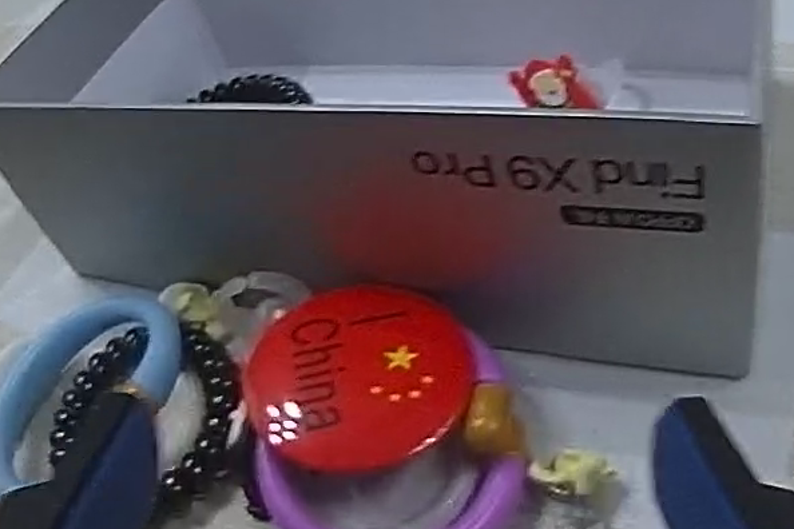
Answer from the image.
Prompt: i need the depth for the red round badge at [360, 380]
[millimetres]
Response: In this image, the depth of the red round badge at [360, 380] is roughly 145 millimetres.

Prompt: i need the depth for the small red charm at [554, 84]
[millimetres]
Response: In this image, the depth of the small red charm at [554, 84] is roughly 196 millimetres.

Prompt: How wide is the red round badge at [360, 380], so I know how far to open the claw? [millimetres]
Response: The red round badge at [360, 380] is approximately 42 millimetres in width.

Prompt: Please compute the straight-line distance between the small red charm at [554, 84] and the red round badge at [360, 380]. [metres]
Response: Measured point to point, the small red charm at [554, 84] and the red round badge at [360, 380] are 0.089 metres apart.

